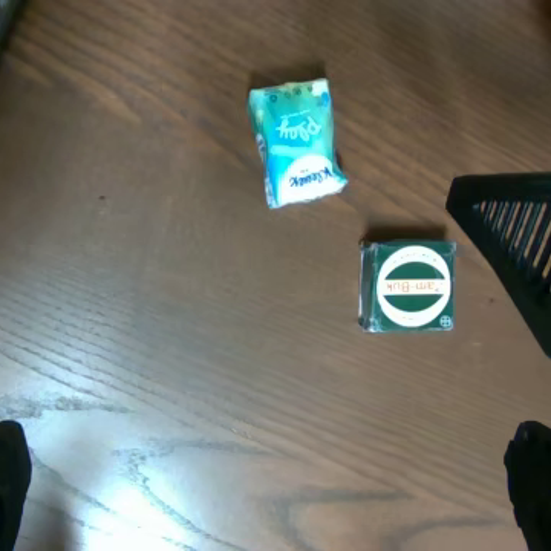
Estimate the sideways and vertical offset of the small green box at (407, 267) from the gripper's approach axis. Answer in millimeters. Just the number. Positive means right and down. 100, 73
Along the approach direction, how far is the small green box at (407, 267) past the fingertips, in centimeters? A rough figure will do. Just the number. 24
